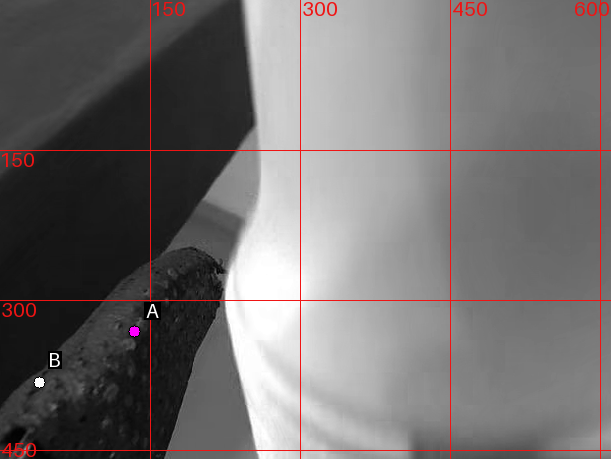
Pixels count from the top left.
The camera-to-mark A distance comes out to 0.06 metres.
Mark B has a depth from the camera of 0.06 metres.
